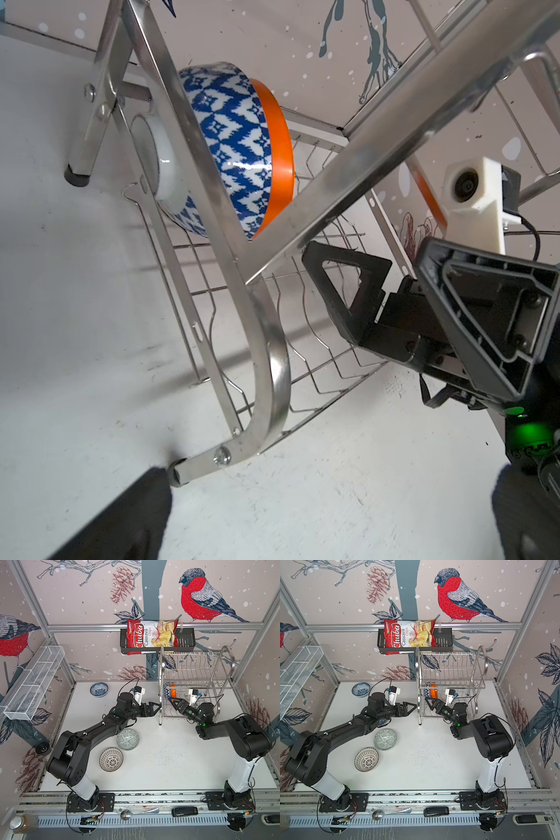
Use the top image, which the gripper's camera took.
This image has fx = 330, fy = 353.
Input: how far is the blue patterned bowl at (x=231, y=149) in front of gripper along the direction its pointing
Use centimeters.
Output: Roughly 15.6 cm.
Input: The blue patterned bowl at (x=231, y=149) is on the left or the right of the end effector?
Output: The blue patterned bowl at (x=231, y=149)? left.
